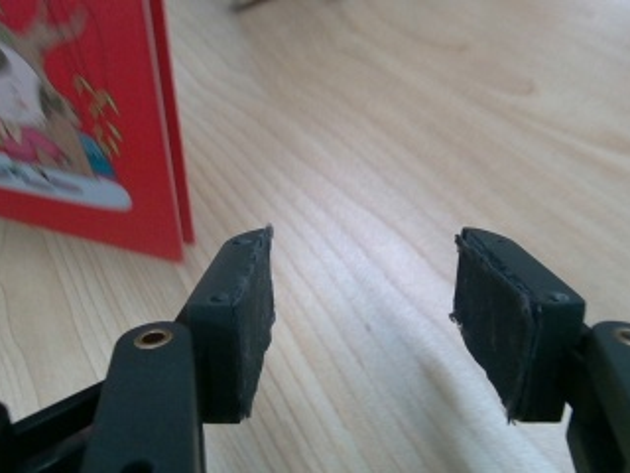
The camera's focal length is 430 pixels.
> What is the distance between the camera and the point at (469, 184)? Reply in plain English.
Looking through the camera, the point at (469, 184) is about 168 mm away.
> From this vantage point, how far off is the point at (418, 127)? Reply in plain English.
The distance between the lens and the point at (418, 127) is 188 mm.
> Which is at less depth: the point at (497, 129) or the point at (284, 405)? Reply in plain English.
Of the point at (497, 129) and the point at (284, 405), the camera is closer to the point at (284, 405).
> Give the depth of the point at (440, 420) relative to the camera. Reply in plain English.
By my estimate, the point at (440, 420) is 126 mm from the camera.
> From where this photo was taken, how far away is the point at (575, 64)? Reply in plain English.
The point at (575, 64) sits 194 mm from the camera.
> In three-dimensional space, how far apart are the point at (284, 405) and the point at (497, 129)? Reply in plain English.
Between the point at (284, 405) and the point at (497, 129), the distance is 140 mm.
